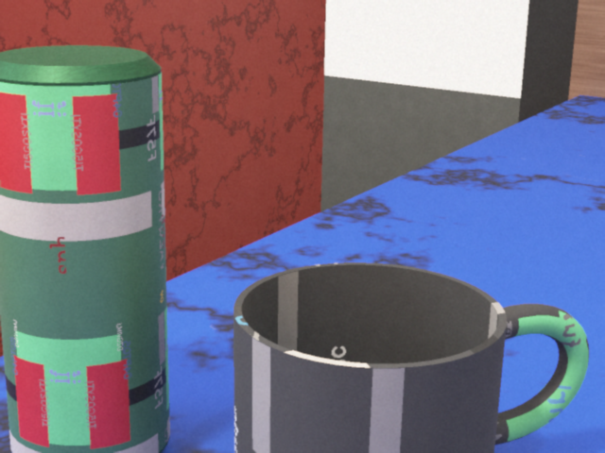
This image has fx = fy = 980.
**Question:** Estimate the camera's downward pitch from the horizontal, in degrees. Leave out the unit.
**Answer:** 18

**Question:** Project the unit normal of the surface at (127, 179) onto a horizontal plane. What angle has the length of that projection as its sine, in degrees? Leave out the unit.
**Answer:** 90

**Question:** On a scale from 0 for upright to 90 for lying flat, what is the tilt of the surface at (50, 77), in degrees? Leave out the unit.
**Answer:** 44

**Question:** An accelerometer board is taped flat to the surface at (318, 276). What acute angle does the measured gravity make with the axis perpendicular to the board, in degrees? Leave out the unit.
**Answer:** 90

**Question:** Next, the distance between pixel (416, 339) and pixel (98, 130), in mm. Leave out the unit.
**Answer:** 126

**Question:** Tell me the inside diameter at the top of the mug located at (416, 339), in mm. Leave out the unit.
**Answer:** 75

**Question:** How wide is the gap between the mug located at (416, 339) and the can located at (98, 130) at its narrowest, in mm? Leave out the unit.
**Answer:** 28

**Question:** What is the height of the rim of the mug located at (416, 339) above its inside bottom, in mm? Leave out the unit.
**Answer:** 60

